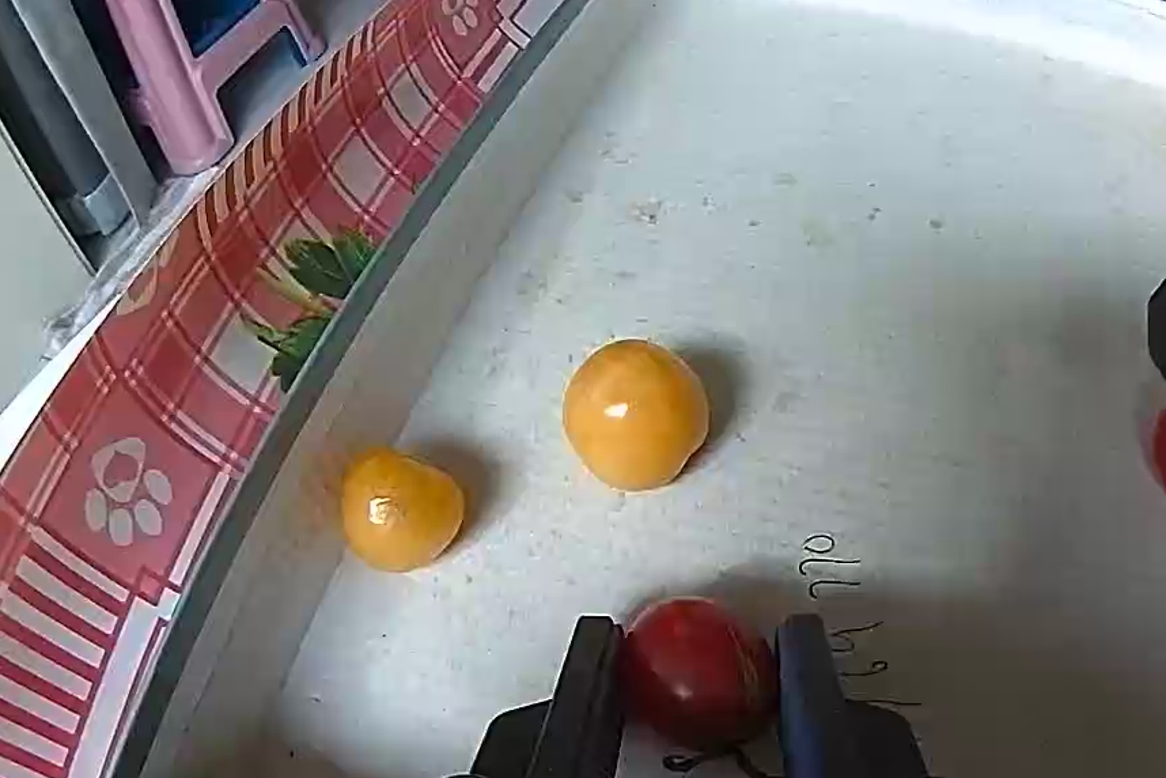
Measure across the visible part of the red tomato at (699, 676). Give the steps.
Real span: about 2.2 cm
Opposite edges: (684, 753), (715, 601)
Span in the image = sqrt((715 - 684)^2 + (753 - 601)^2) = 155 px
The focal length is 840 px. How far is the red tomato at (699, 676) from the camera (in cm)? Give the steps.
Depth = focal length * real span / span in the image = 840 * 2.2 / 155 = 11.9 cm
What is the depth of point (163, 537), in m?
0.125
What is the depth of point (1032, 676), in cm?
12.8
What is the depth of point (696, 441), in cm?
14.3
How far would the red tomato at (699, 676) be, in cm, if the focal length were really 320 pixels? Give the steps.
Depth = focal length * real span / span in the image = 320 * 2.2 / 155 = 4.5 cm
